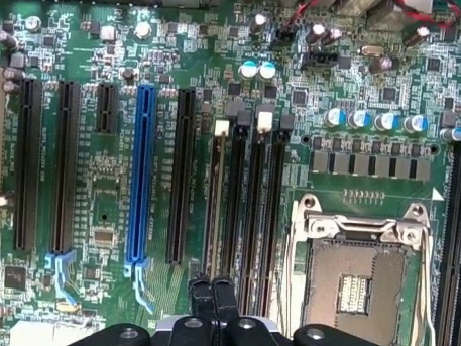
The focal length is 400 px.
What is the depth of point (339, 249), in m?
0.21
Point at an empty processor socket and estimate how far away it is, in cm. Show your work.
Position in the image: (356, 285)
Endpoints: (290, 271), (429, 282)
Size in pixels = √((429 - 290)² + (282 - 271)²) = 139 px
Real size ≈ 7.0 cm
Distance = focal length × real size / size in pixels = 400 × 7.0 / 139 = 20.1 cm
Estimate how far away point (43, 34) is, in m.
0.21
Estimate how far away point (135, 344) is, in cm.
9.8
